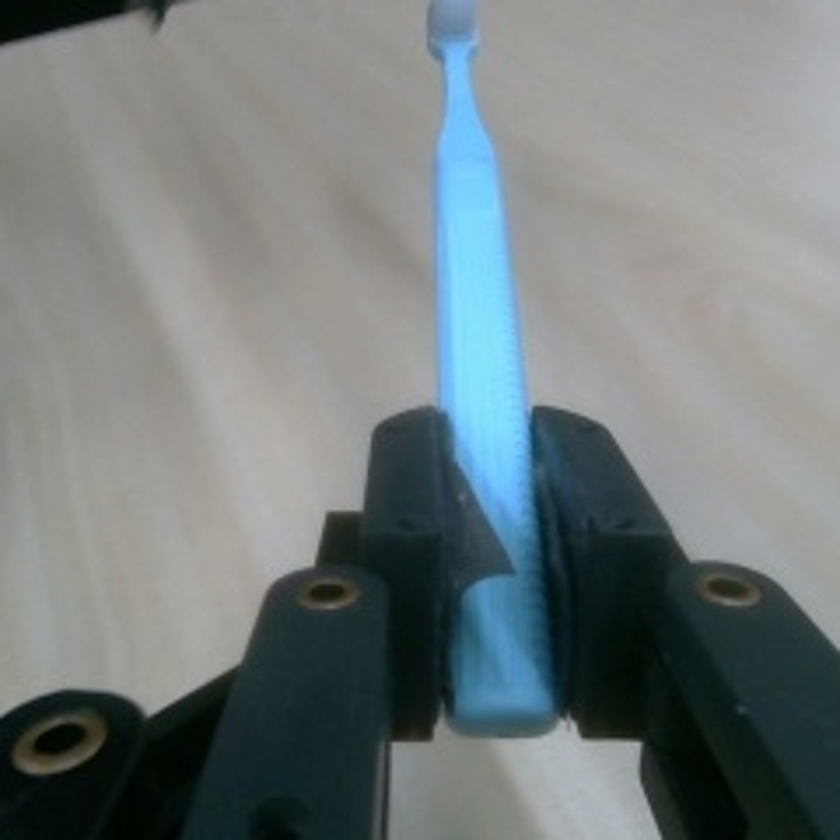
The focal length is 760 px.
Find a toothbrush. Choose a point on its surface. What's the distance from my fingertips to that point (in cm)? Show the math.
Where the fingertips would meet: pixel (475, 464), depth ≈ 11.2 cm
Toothbrush: pixel (502, 705), depth ≈ 7.6 cm
Ahead = object depth - fingertip depth = 7.6 - 11.2 = -3.6 cm
Right of the fingertips ≈ 0.0 cm
Down from the fingertips ≈ 2.2 cm
Total distance = √(ahead² + right² + down²) = √((-3.6)² + 0.0² + 2.2²) = 4.2 cm
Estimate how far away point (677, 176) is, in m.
0.272
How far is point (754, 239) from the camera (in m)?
0.242
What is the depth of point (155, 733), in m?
0.060
